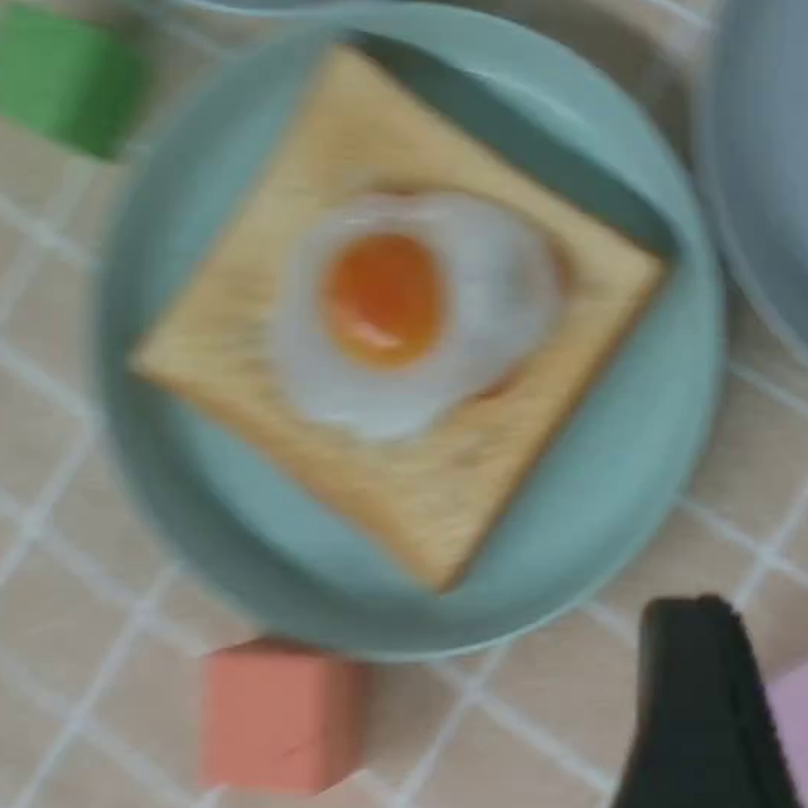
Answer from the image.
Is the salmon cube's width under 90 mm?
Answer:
yes
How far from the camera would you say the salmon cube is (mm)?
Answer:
377 mm
